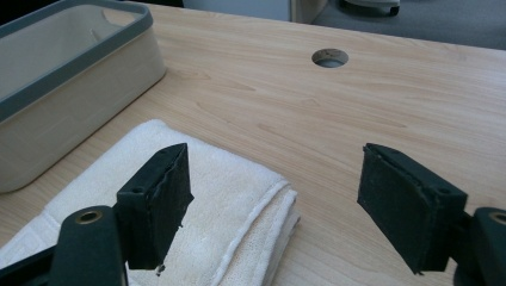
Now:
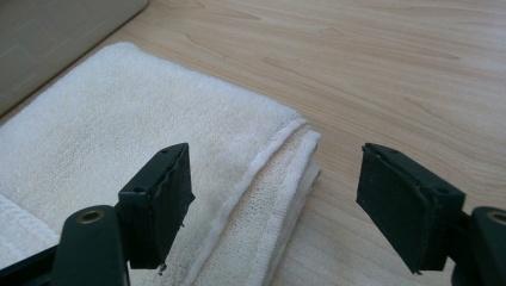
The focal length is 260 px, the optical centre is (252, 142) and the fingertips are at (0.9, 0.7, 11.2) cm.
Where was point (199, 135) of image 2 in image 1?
[213, 193]
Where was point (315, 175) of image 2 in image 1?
[295, 221]
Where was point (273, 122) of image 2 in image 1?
[264, 185]
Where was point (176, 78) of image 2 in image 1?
[195, 151]
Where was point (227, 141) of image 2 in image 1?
[232, 198]
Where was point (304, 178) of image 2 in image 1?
[287, 223]
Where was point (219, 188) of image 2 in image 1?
[228, 232]
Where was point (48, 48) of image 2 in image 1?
[88, 115]
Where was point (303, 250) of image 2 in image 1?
[288, 278]
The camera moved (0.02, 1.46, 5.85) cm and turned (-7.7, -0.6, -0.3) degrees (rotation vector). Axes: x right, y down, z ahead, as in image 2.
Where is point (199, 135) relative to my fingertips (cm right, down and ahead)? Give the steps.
Match in image 1: (213, 193)
Lens distortion: small
With the camera's turn undone = (213, 193) rotated by (7.7, 0.6, 0.3) degrees = (216, 157)
Shift in y = 157 - 135 = 22 px
Pixels from centre = 157 - 142 = 15 px
Depth = (focal length × move down - pixels from centre × move ahead) / shift = (260 × 1.46 - 15 × 5.85) / 22 = (379.6 - 87.75) / 22 = 291.85 / 22 = 13.3 cm
Right of the camera = (x - centre x) × depth / focal length = (199 - 252) × 13.3 / 260 = -2.7 cm
Down from the camera = (y - centre y) × depth / focal length = (135 - 142) × 13.3 / 260 = -0.4 cm
Offset = (right, down, depth) - fingertips = (-2.7, -0.4, 13.3) - (0.9, 0.7, 11.2) = (-3.6, -1.1, 2.1) cm
Would the fingertips close on that exact spot? no
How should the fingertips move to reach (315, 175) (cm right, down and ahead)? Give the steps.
Match in image 1: (295, 221)
Lens distortion: small
With the camera's turn undone = (295, 221) rotated by (7.7, 0.6, 0.3) degrees = (296, 184)
Shift in x = 296 - 315 = -19 px
Pixels from centre = 296 - 252 = 44 px
Depth = (focal length × move right - pixels from centre × move ahead) / shift = (260 × 0.02 - 44 × 5.85) / (-19) = (5.2 - 257.4) / (-19) = -252.2 / (-19) = 13.3 cm
Right of the camera = (x - centre x) × depth / focal length = (315 - 252) × 13.3 / 260 = 3.2 cm
Down from the camera = (y - centre y) × depth / focal length = (175 - 142) × 13.3 / 260 = 1.7 cm
Offset = (right, down, depth) - fingertips = (3.2, 1.7, 13.3) - (0.9, 0.7, 11.2) = (2.3, 1.0, 2.1) cm
Would the fingertips close on that exact spot? no
